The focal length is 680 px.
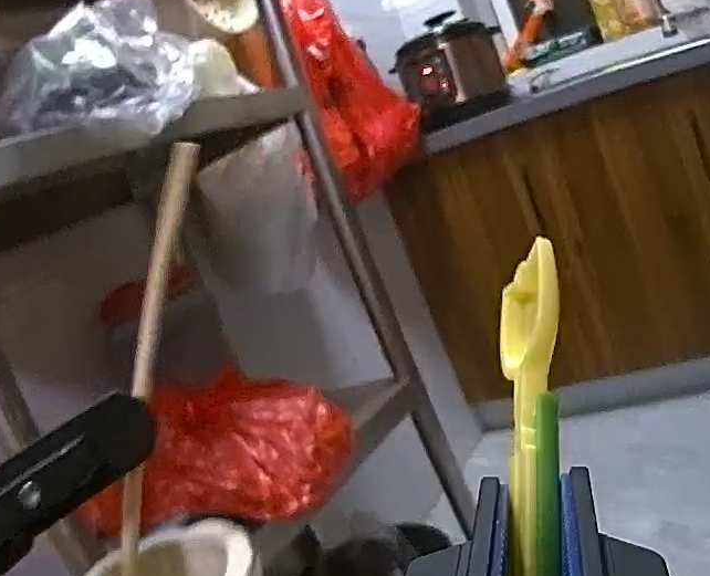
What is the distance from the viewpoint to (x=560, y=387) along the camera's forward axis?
1.634 metres

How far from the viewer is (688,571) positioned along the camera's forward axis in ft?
3.044

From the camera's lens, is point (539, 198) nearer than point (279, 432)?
No

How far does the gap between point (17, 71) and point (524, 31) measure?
5.687 feet

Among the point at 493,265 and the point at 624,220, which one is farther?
the point at 493,265

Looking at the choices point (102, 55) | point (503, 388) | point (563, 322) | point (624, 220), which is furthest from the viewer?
point (503, 388)

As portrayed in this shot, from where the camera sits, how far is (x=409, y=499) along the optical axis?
4.887 ft

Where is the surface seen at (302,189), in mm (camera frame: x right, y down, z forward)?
(-91, -162, 1132)

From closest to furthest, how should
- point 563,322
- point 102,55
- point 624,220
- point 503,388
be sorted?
1. point 102,55
2. point 624,220
3. point 563,322
4. point 503,388

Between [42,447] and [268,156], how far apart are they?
87.6 centimetres

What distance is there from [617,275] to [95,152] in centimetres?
120.5

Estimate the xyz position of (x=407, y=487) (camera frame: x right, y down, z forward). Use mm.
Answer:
(108, 446, 1494)

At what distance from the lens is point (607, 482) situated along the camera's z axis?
129.7cm

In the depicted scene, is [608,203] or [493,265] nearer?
[608,203]

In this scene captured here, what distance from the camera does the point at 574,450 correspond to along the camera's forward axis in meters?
1.493

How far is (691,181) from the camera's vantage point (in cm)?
131.3

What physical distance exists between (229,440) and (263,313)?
571 mm

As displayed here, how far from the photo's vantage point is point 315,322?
4.546ft

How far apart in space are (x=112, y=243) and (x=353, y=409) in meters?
0.472

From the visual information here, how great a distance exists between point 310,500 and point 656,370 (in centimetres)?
109.1

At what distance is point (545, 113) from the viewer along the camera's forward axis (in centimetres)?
143.5

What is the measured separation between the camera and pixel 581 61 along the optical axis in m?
1.838

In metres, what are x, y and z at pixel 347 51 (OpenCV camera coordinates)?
(-0.035, -0.515, 1.442)
